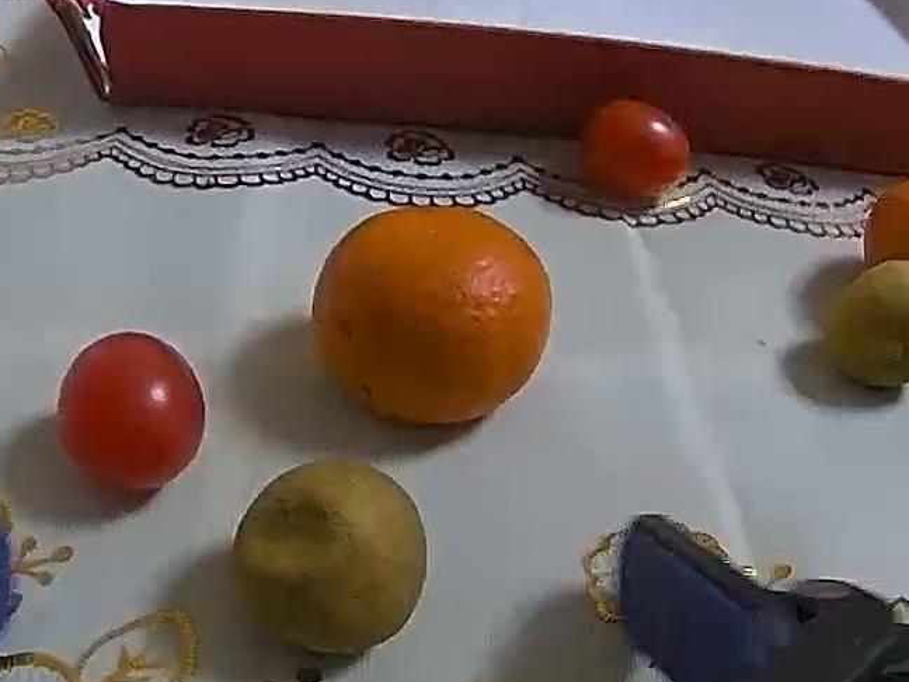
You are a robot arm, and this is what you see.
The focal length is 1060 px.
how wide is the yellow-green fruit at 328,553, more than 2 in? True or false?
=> false
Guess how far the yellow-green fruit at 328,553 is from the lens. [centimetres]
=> 14.1
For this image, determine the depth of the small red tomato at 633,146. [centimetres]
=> 25.3
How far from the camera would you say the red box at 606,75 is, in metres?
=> 0.268
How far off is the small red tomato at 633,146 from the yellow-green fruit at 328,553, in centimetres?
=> 15.3
